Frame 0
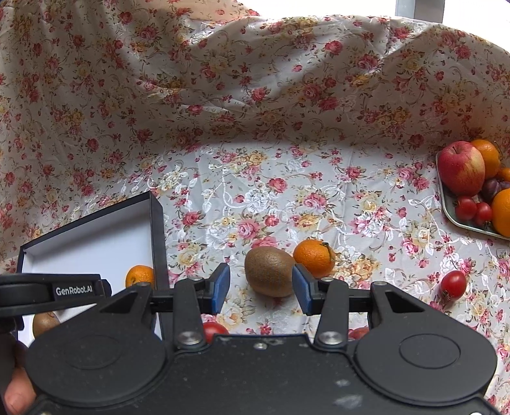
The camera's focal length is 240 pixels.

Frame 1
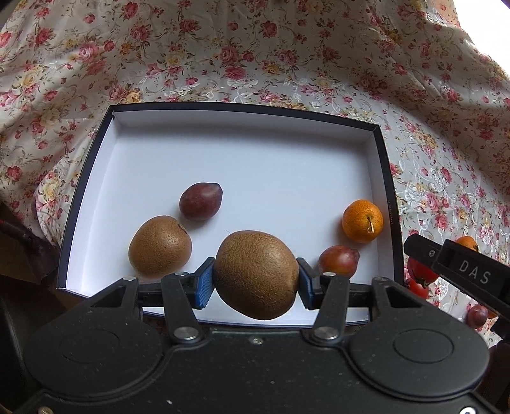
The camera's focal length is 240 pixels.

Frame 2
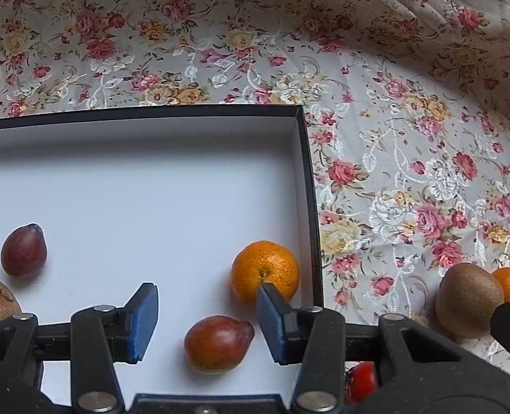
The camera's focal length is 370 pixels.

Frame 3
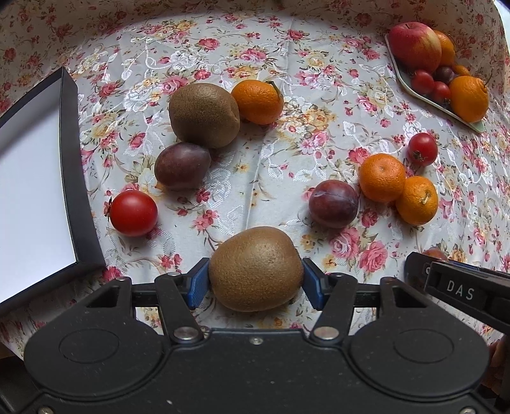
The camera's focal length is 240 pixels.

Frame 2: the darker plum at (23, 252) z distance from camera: 21.4 centimeters
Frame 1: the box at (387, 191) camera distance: 22.5 centimeters
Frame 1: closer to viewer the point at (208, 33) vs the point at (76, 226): the point at (76, 226)
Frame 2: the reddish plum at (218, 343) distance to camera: 20.3 centimeters
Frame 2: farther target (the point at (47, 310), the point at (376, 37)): the point at (376, 37)
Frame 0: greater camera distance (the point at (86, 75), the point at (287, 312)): the point at (86, 75)
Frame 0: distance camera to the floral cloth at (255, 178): 33.6 centimeters
